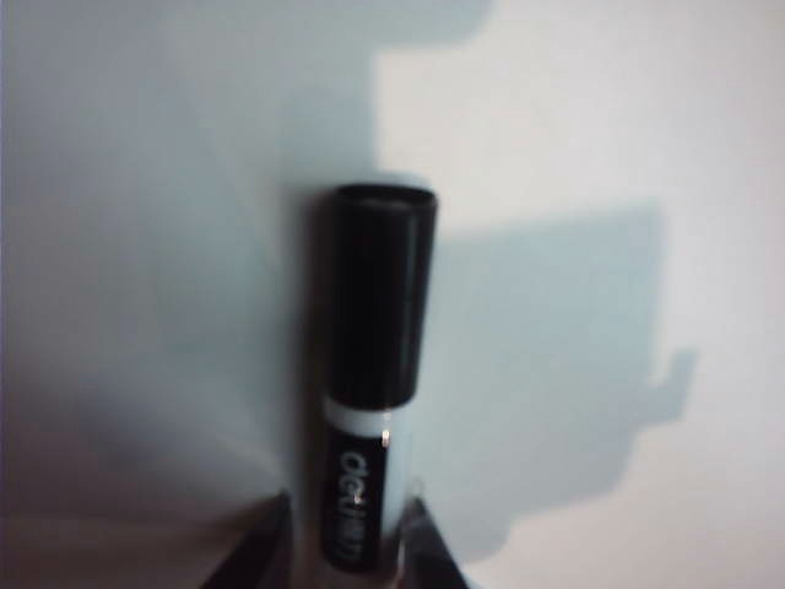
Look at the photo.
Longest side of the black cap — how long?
0.032 m
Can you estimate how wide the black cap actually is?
0.013 m
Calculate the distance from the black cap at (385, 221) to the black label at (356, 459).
0.038 m
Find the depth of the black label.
0.086 m
